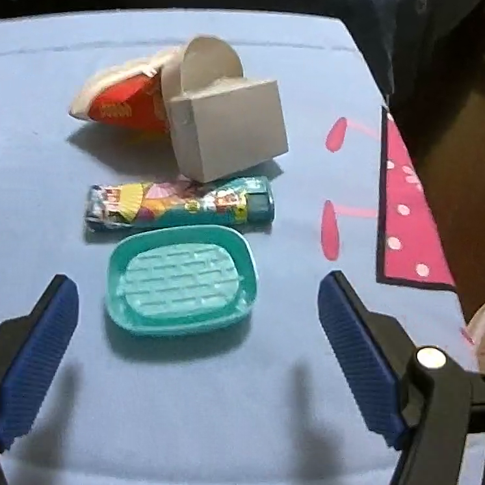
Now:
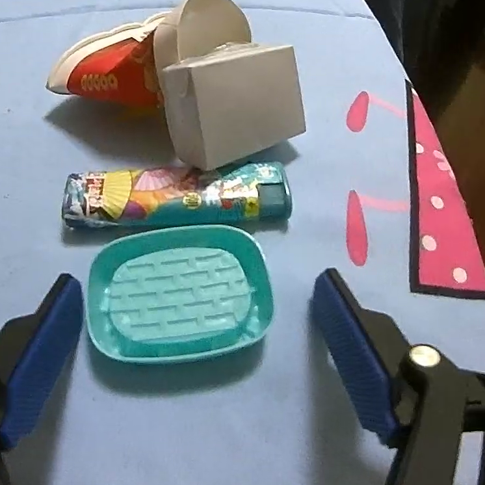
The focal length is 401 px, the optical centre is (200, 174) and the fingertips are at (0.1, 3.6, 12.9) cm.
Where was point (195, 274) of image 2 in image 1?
[194, 264]
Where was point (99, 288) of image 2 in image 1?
[116, 277]
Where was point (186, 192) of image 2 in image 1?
[188, 200]
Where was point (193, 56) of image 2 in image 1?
[193, 89]
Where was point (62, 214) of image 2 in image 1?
[85, 218]
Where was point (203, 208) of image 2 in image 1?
[201, 212]
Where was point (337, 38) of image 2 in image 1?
[322, 70]
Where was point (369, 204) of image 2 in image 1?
[342, 211]
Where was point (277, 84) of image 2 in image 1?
[264, 113]
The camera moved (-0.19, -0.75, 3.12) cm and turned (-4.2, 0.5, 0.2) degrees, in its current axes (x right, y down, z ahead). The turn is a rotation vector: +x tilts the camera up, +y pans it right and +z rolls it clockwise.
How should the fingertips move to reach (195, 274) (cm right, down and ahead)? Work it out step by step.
Same point in image 1: (194, 264)
Lens distortion: small
Corrected for the turn = (194, 264) rotated by (4.2, -0.5, -0.2) degrees = (191, 234)
Shift in y = 234 − 274 = -40 px
Pixels from centre = 234 − 174 = 60 px
Depth = (focal length × move down − pixels from centre × move ahead) ÷ shift = (401 × (-0.75) − 60 × 3.12) ÷ (-40) = (-300.75 − 187.2) ÷ (-40) = -487.95 ÷ (-40) = 12.2 cm
Right of the camera = (x − centre x) × depth ÷ focal length = (195 − 200) × 12.2 ÷ 401 = -0.2 cm
Down from the camera = (y − centre y) × depth ÷ focal length = (274 − 174) × 12.2 ÷ 401 = 3.0 cm
Offset = (right, down, depth) − fingertips = (-0.2, 3.0, 12.2) − (0.1, 3.6, 12.9) = (-0.3, -0.6, -0.7) cm
Between the fingers? yes
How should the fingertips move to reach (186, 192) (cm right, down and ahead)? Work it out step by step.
Same point in image 1: (188, 200)
Lens distortion: small
Corrected for the turn = (188, 200) rotated by (4.2, -0.5, -0.2) degrees = (185, 171)
Shift in y = 171 − 192 = -21 px
Pixels from centre = 171 − 174 = -3 px
Depth = (focal length × move down − pixels from centre × move ahead) ÷ shift = (401 × (-0.75) − (-3) × 3.12) ÷ (-21) = (-300.75 − (-9.36)) ÷ (-21) = -291.39 ÷ (-21) = 13.9 cm
Right of the camera = (x − centre x) × depth ÷ focal length = (186 − 200) × 13.9 ÷ 401 = -0.5 cm
Down from the camera = (y − centre y) × depth ÷ focal length = (192 − 174) × 13.9 ÷ 401 = 0.6 cm
Offset = (right, down, depth) − fingertips = (-0.5, 0.6, 13.9) − (0.1, 3.6, 12.9) = (-0.6, -3.0, 1.0) cm
Between the fingers? no
